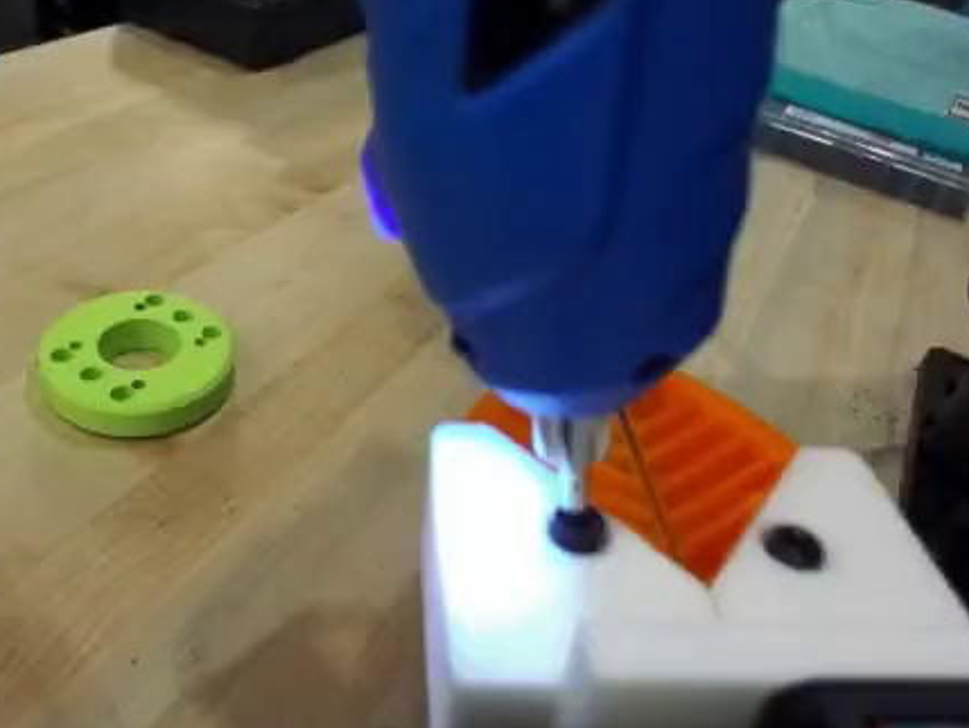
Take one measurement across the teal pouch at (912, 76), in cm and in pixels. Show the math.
True span ≈ 11.0 cm
Edge pixels: (894, 136), (933, 8)
Apparent span = √((933 − 894)² + (136 − 8)²) = 134 px
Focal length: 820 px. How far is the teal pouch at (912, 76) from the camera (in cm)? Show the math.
Distance = focal length × true span ÷ apparent span = 820 × 11.0 ÷ 134 = 67.3 cm
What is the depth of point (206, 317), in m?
0.411
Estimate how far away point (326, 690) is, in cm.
29.2
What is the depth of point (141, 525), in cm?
33.4
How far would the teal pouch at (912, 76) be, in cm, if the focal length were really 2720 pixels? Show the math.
Distance = focal length × true span ÷ apparent span = 2720 × 11.0 ÷ 134 = 223.3 cm
